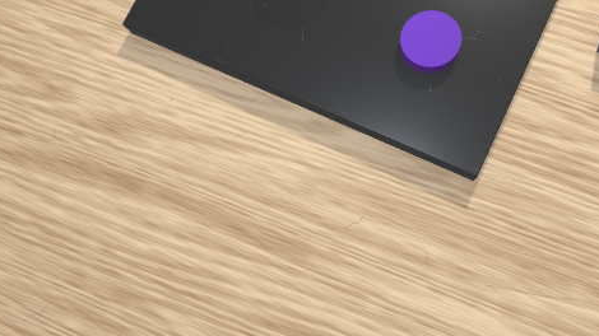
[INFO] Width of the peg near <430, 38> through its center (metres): 0.031
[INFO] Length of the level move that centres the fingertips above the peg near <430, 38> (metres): 0.169
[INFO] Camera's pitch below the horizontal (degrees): 73
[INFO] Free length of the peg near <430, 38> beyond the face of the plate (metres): 0.007
